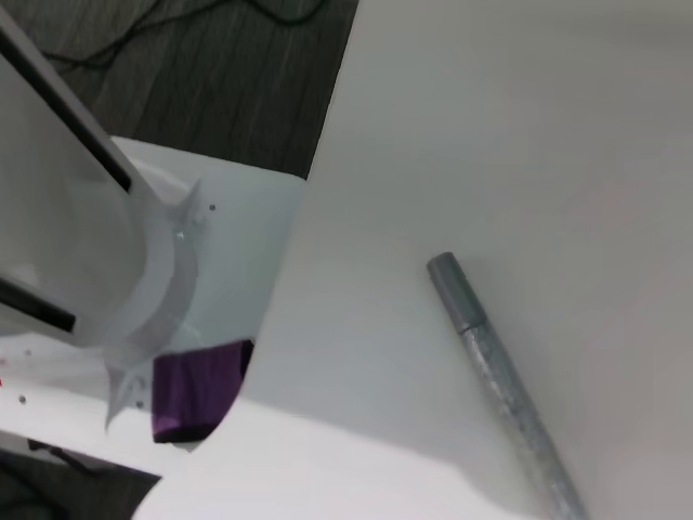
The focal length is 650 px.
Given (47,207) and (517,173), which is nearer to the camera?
(517,173)

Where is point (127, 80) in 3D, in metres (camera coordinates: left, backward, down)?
(0.427, -1.245, -0.341)

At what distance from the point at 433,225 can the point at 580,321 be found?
0.238ft

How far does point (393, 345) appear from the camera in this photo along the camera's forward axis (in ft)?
0.89

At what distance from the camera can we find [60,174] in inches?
21.03

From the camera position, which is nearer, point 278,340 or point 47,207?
point 278,340

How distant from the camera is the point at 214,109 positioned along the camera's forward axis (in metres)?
1.22

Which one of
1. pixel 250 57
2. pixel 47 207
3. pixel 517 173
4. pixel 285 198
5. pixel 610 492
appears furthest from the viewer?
pixel 250 57

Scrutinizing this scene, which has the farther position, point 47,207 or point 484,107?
point 47,207

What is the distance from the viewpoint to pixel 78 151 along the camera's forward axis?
0.55 m

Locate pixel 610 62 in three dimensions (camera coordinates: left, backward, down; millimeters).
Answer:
(-120, -310, -93)

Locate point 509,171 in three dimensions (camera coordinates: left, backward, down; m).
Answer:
(-0.070, -0.294, -0.040)

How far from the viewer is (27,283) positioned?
54.1 centimetres

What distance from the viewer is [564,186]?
291 millimetres

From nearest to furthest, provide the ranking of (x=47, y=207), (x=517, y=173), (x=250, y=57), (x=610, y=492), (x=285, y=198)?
(x=610, y=492) → (x=517, y=173) → (x=47, y=207) → (x=285, y=198) → (x=250, y=57)

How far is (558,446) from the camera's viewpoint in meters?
0.26

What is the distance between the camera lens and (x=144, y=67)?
125.1 cm

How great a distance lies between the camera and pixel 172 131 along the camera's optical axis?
120.7 cm

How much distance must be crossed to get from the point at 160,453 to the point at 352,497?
1.783 feet

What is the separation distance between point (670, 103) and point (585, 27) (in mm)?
54

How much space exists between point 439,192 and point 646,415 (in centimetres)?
12.3

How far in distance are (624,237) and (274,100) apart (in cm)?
101.0

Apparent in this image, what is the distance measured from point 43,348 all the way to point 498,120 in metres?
0.62
